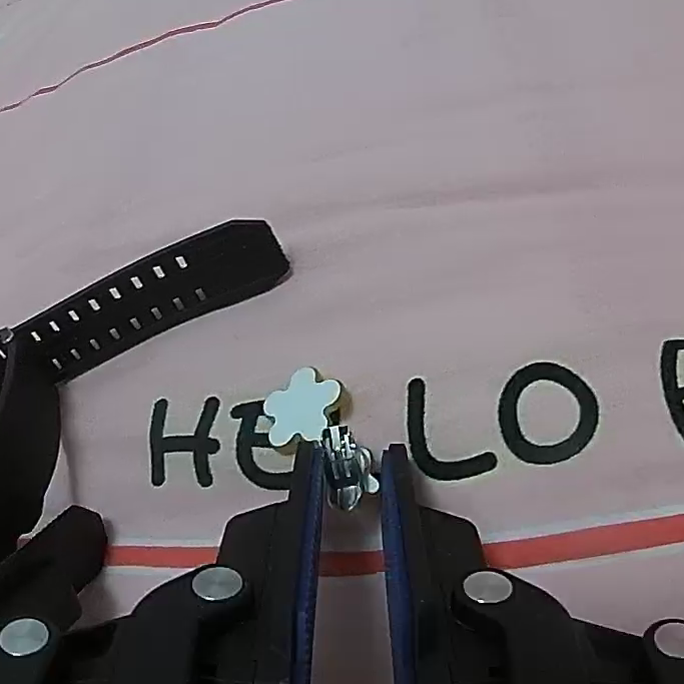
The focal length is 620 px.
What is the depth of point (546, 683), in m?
0.06
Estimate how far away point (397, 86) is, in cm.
19.8
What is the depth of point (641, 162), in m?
0.15
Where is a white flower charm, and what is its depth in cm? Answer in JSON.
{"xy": [302, 409], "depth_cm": 13.3}
